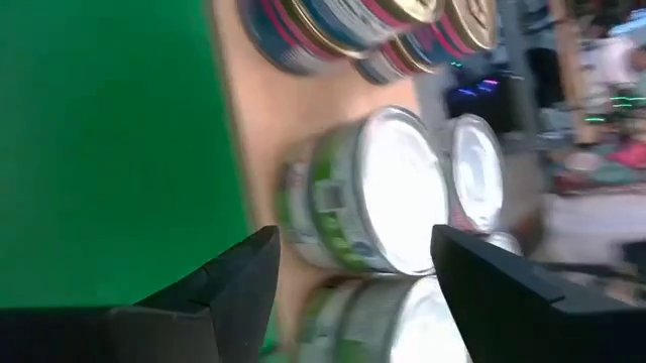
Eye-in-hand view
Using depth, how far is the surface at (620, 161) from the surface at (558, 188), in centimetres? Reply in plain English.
Measured point to point, the surface at (620, 161) and the surface at (558, 188) are 63.2 cm apart.
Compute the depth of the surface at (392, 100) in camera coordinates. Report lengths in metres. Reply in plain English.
The camera sees the surface at (392, 100) at a depth of 0.312 m.
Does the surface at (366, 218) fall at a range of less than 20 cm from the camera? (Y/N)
Y
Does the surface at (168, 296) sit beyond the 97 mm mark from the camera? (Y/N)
N
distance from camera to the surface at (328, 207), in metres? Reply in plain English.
Measured from the camera, the surface at (328, 207) is 0.167 m away.
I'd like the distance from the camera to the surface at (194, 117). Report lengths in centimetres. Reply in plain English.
The surface at (194, 117) has a depth from the camera of 32.0 cm.
